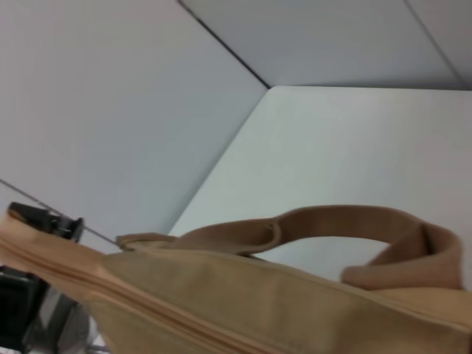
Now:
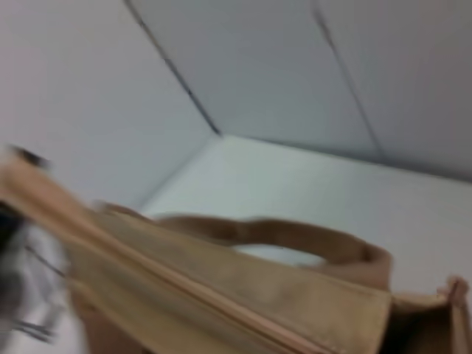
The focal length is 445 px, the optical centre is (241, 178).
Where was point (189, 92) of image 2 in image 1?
[229, 50]
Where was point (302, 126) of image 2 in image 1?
[359, 62]
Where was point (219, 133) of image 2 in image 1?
[270, 86]
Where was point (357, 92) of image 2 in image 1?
[417, 11]
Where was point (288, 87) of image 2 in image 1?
[334, 22]
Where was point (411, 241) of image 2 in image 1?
out of view
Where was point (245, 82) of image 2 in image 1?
[285, 27]
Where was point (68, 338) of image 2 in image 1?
hidden
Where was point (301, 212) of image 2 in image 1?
[374, 162]
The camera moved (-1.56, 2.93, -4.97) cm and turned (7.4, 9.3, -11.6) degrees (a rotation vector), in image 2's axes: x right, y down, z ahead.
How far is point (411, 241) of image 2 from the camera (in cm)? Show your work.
Same point in image 1: out of view, so can't triangulate
Depth by eye ~ 47.0 cm
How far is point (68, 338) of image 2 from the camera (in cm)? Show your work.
Same point in image 1: hidden, so can't triangulate
Depth by eye ~ 66.2 cm
